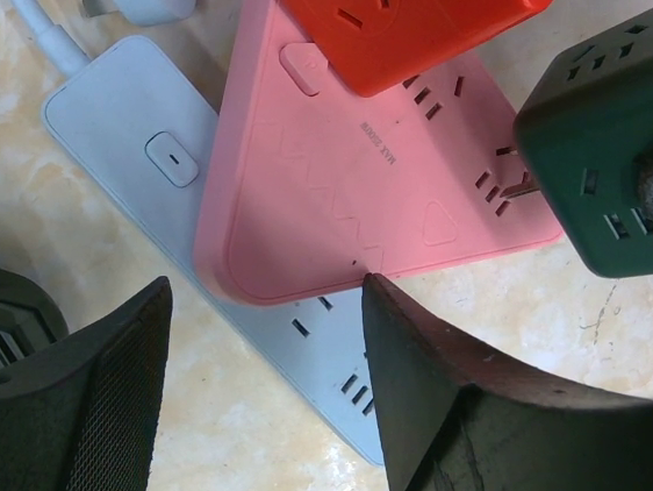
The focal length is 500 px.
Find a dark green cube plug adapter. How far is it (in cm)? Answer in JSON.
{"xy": [646, 82], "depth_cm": 10.8}
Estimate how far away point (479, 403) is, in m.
0.069
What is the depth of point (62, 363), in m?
0.081
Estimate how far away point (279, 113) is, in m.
0.138
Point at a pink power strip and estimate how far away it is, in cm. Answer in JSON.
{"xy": [354, 180], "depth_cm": 14.8}
